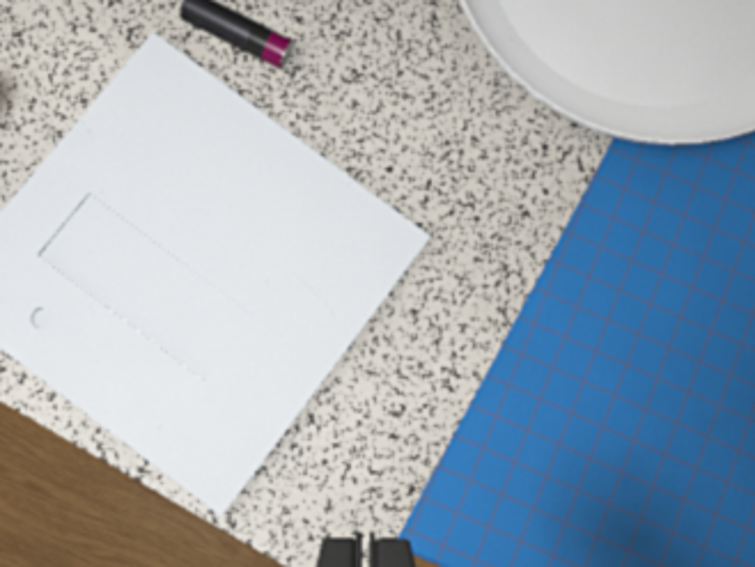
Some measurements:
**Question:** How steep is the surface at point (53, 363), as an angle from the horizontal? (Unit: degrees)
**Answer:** 0

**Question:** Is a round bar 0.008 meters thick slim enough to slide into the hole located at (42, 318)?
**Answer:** Yes.

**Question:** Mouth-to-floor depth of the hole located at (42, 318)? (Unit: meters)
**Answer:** 0.004

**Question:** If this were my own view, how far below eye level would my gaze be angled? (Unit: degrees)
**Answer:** 78

